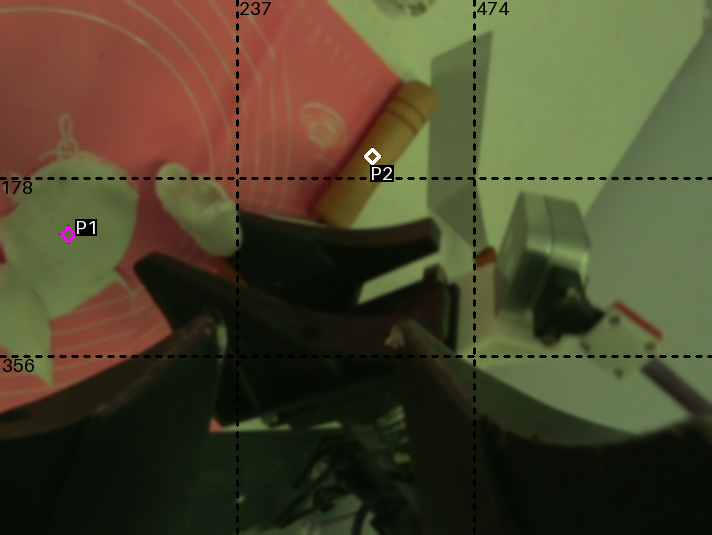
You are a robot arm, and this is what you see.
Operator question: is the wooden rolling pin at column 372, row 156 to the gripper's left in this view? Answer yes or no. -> no
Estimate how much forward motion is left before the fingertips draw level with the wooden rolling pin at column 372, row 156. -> 7.3 inches
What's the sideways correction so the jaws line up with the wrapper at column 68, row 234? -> left 4.7 inches
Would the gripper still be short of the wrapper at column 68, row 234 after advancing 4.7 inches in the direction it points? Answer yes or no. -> no
